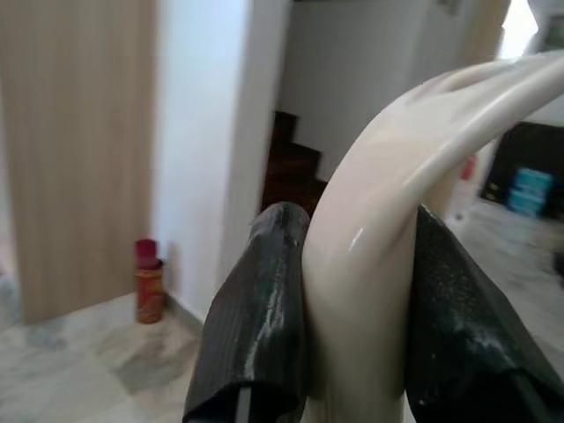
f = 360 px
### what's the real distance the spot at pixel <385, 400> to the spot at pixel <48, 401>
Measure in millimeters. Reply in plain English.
A straight line from the spot at pixel <385, 400> to the spot at pixel <48, 401> would be 1169 millimeters long.

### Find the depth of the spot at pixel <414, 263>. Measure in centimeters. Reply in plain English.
The distance between the lens and the spot at pixel <414, 263> is 6.1 centimeters.

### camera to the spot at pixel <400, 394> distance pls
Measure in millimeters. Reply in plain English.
The range from the camera to the spot at pixel <400, 394> is 65 millimeters.

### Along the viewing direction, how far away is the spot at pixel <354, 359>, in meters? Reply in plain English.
Measured from the camera, the spot at pixel <354, 359> is 0.061 meters away.

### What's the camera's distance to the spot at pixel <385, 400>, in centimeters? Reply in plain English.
In this image, the depth of the spot at pixel <385, 400> is roughly 6.4 centimeters.

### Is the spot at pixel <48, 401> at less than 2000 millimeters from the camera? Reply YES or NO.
YES

